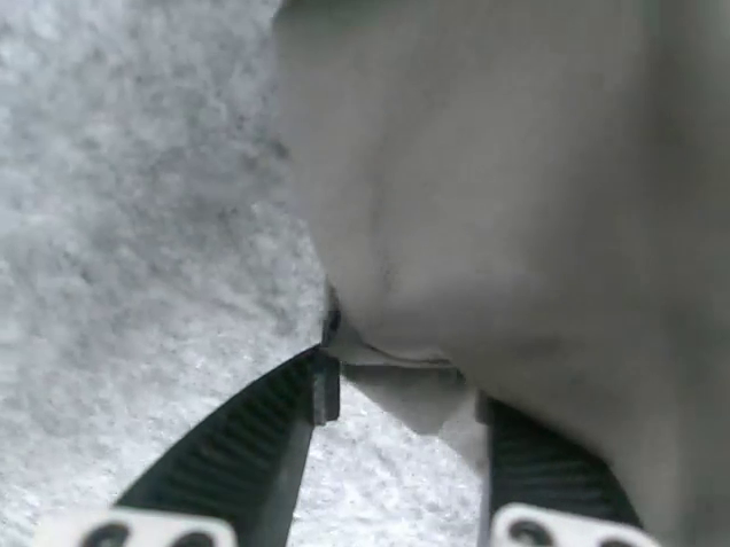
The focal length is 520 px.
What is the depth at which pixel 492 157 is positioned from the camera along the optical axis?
0.094 meters

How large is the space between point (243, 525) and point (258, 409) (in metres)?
0.026

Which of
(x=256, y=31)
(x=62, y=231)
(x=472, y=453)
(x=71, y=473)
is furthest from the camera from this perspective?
(x=71, y=473)

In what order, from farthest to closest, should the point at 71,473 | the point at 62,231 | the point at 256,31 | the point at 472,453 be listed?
the point at 71,473 → the point at 472,453 → the point at 62,231 → the point at 256,31

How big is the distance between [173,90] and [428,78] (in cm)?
4.4

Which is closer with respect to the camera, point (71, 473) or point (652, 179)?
point (652, 179)

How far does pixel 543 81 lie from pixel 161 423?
5.01 inches

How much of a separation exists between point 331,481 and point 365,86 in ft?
0.376

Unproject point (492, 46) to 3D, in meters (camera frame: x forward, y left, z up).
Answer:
(0.084, -0.021, 0.037)

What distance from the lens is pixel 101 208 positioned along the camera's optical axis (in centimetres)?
10.6

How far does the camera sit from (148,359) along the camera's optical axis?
0.428 feet

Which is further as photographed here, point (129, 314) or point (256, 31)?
point (129, 314)

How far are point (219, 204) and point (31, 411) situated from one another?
0.304 feet

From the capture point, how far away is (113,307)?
12.1 cm

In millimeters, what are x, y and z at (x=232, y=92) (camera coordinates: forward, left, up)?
(90, 23, 31)

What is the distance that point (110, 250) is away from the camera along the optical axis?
0.368 ft

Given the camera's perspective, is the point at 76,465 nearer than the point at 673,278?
No

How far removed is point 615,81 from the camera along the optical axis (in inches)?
3.32

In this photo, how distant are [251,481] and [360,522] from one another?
0.303ft

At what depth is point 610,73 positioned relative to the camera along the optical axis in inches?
3.29

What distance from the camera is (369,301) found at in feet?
0.354

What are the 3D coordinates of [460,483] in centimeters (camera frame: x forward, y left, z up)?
(15.0, -2.8, -6.1)

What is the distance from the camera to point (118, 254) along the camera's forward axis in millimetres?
112
